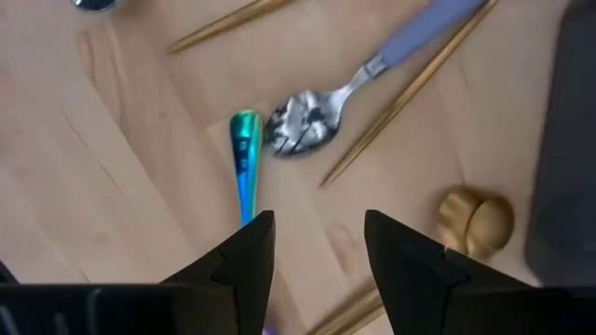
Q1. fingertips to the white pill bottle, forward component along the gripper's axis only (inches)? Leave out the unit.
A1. no white pill bottle in view

